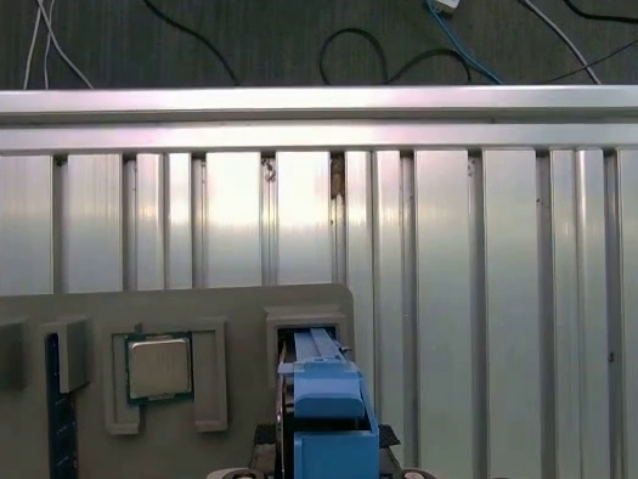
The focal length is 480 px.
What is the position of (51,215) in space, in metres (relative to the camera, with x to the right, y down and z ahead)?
(-0.154, -0.014, 0.269)

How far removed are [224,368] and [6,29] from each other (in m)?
1.24

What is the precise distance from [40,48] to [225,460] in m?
1.20

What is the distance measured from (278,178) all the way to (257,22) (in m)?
0.99

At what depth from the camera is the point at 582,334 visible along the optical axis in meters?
0.29

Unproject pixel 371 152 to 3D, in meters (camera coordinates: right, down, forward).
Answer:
(0.030, -0.050, 0.287)

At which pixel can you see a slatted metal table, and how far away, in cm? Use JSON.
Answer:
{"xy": [512, 328], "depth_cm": 28.4}

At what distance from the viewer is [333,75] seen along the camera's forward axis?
1147mm

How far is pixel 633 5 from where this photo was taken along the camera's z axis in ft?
4.04

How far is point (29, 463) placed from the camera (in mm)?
250

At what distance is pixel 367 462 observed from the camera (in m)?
0.12

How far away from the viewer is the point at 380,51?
115.8cm

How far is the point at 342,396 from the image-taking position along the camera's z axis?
4.85 inches

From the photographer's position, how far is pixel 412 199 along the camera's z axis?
28.7 cm

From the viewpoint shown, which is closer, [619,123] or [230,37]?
[619,123]

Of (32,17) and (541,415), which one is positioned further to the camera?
(32,17)

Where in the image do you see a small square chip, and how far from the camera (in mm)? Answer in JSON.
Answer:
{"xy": [158, 368], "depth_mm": 249}

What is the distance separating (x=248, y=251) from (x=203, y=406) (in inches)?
3.50
